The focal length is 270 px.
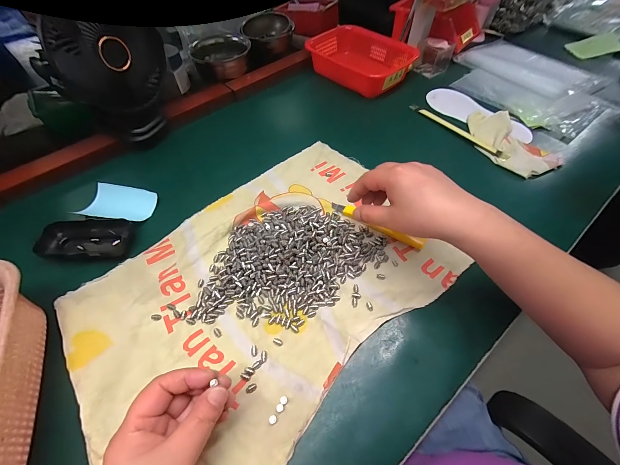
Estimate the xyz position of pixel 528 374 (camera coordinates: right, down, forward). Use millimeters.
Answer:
(484, 314, 603)

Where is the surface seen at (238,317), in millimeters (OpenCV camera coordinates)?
(-80, 95, 305)

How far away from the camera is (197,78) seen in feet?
1.951

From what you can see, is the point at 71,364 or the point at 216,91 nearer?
the point at 71,364

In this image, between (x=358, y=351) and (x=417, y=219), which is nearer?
(x=417, y=219)

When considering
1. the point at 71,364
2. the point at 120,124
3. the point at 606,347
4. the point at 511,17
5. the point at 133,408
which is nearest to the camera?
the point at 133,408

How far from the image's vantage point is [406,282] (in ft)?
1.067

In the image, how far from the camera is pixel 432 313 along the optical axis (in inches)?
11.99

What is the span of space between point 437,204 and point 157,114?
0.484 meters

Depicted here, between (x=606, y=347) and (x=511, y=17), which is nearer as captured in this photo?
(x=606, y=347)

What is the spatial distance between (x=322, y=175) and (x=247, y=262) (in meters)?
0.192

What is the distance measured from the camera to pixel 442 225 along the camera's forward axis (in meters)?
0.241

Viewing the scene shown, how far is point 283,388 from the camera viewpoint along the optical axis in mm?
265

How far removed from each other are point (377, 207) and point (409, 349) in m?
0.152

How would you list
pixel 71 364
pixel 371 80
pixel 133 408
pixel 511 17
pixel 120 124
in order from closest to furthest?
pixel 133 408 → pixel 71 364 → pixel 120 124 → pixel 371 80 → pixel 511 17

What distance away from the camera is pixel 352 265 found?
33.6 cm

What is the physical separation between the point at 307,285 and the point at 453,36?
0.670 m

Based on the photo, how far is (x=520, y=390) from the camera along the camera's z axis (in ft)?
2.031

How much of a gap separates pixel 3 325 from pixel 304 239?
0.281 metres

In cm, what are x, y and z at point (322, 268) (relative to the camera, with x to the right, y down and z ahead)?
(1.5, 4.4, 33.5)

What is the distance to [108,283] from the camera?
0.329 m

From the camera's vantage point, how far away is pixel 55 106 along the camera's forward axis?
47.7cm

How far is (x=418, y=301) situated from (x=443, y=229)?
0.347 ft
